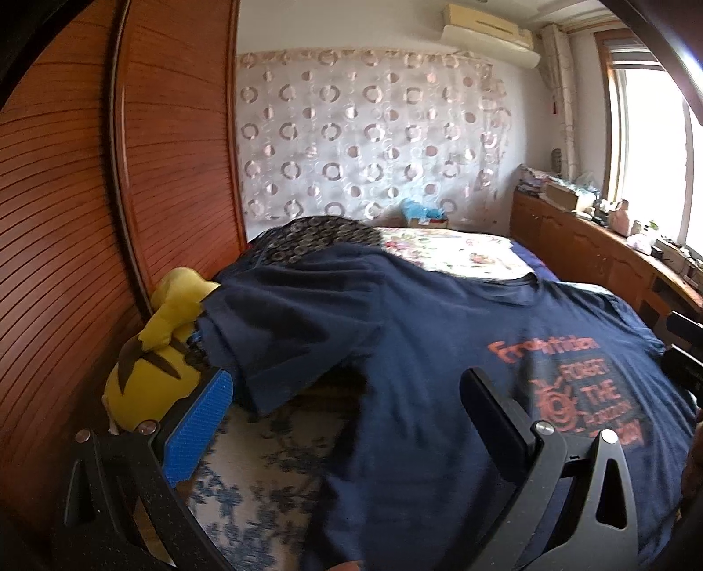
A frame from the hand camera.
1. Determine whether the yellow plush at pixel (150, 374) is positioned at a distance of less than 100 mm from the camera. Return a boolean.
false
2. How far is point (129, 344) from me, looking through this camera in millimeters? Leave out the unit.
326
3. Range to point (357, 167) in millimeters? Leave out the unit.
1772
